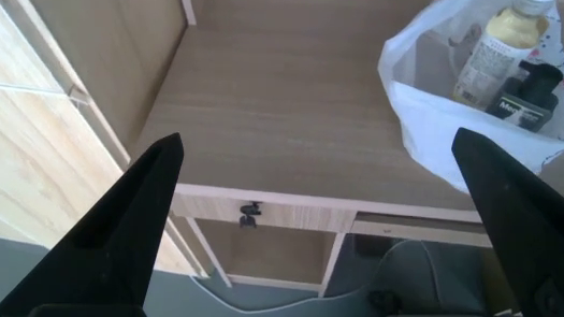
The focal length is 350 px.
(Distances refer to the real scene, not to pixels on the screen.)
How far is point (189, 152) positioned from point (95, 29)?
0.187 metres

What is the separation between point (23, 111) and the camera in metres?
0.448

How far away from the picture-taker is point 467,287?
1.076m

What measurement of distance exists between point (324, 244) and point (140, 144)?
25.96 inches

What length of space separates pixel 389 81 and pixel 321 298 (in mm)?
819

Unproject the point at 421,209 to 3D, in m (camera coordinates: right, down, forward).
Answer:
(0.177, 0.065, 0.450)

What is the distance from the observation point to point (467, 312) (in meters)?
1.038

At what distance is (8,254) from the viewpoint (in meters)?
1.158

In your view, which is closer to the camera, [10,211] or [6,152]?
[6,152]

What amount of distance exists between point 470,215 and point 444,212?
0.111ft

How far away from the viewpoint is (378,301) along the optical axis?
1056 mm

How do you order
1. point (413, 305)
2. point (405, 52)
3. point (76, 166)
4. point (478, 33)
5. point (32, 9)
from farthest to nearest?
point (413, 305) > point (478, 33) > point (76, 166) > point (405, 52) > point (32, 9)

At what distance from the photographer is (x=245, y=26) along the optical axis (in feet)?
2.139

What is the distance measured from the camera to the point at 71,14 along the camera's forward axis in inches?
15.04

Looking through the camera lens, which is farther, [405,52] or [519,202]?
[405,52]

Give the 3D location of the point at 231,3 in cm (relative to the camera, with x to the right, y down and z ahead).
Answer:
(-9.8, -30.0, 69.1)

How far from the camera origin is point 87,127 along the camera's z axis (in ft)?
1.493

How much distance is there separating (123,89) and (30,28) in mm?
157

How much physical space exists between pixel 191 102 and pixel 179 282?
740 millimetres

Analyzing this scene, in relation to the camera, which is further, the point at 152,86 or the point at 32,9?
the point at 152,86

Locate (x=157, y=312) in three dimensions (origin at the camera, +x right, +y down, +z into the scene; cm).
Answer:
(-36.8, 45.4, 104.7)

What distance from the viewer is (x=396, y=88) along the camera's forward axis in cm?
40.6

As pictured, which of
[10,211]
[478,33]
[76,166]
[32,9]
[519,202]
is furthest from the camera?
[10,211]
